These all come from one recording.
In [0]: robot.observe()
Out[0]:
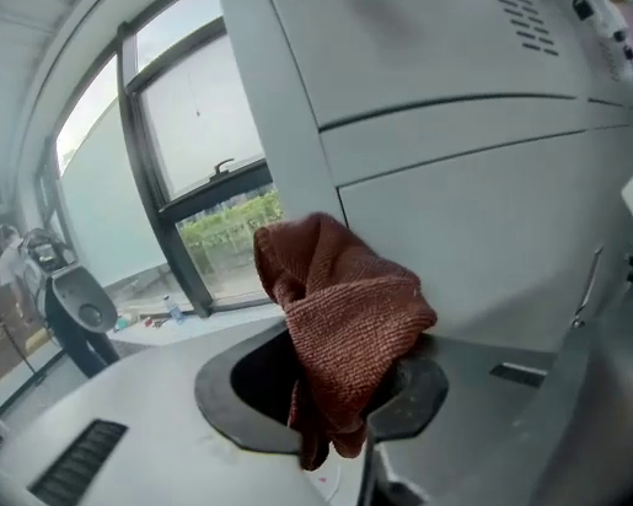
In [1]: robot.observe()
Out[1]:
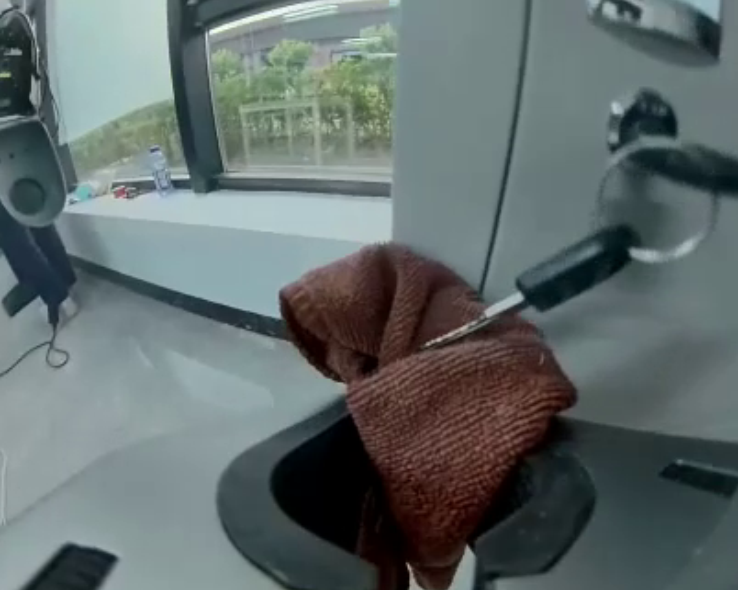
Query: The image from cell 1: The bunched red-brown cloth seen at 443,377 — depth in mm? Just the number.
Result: 73
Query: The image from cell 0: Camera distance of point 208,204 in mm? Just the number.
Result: 817
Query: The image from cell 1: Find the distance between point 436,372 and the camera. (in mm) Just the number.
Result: 73
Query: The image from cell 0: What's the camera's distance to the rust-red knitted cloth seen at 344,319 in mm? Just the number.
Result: 78
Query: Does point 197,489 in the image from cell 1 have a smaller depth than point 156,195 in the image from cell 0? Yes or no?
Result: yes
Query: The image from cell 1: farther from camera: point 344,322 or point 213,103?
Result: point 213,103
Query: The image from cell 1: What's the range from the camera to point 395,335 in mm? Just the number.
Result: 88
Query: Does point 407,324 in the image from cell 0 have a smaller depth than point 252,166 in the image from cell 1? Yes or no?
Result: yes
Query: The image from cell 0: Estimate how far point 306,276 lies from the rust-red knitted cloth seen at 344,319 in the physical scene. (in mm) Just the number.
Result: 31
